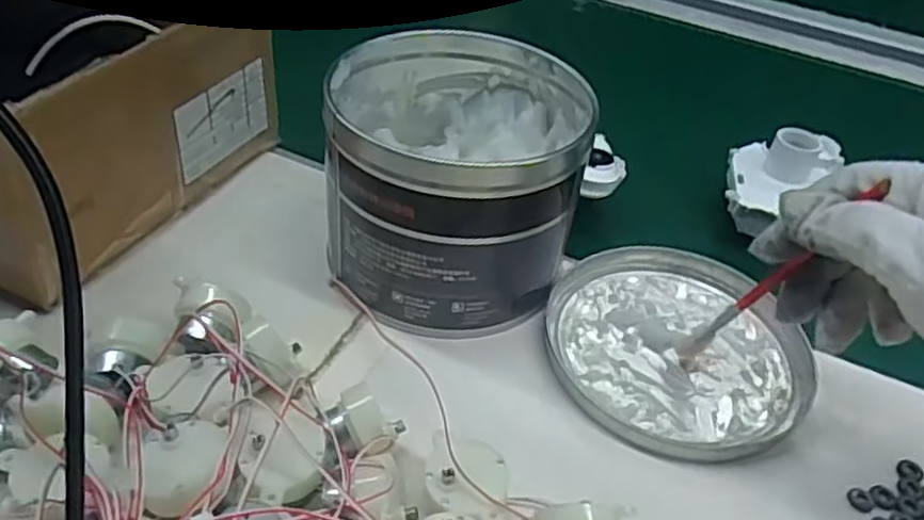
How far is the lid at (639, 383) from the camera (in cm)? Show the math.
Edge pixels: (546, 354), (813, 354)
Physical size ≈ 13.5 cm
Apparent size = 813 − 546 = 267 px
Focal length ≈ 730 px
Depth = focal length × physical size / apparent size = 730 × 13.5 / 267 = 36.9 cm
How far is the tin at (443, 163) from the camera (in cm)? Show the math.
Edge pixels: (457, 29), (457, 337)
Physical size ≈ 15.9 cm
Apparent size = 337 − 29 = 308 px
Depth = focal length × physical size / apparent size = 730 × 15.9 / 308 = 37.7 cm
